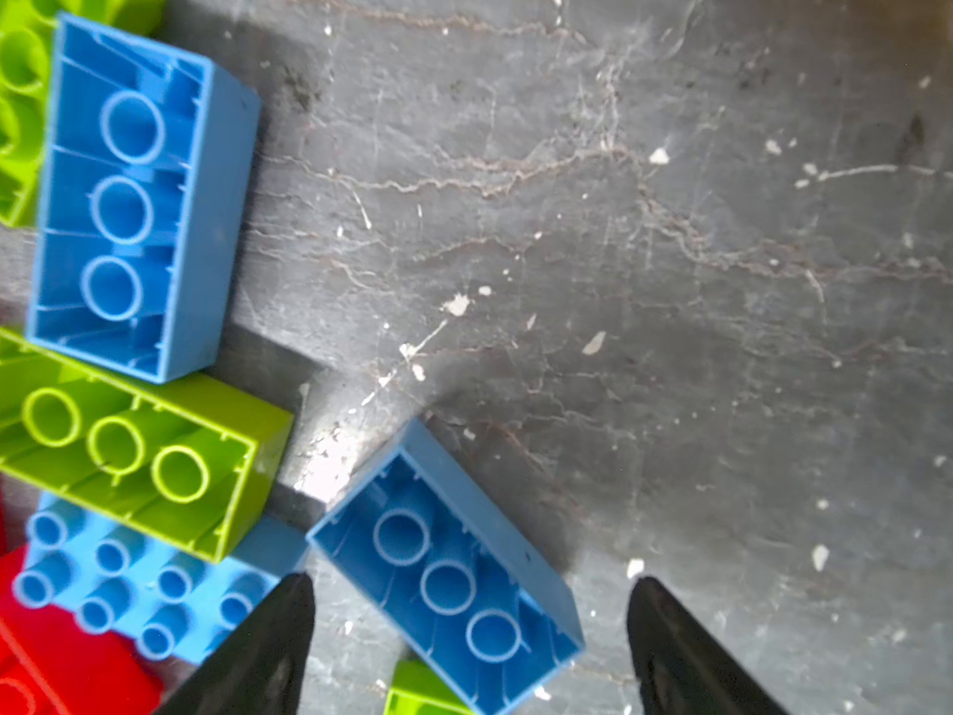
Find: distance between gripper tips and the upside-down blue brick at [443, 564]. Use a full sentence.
The distance separating the upside-down blue brick at [443, 564] from the fingertips is 1.5 cm.
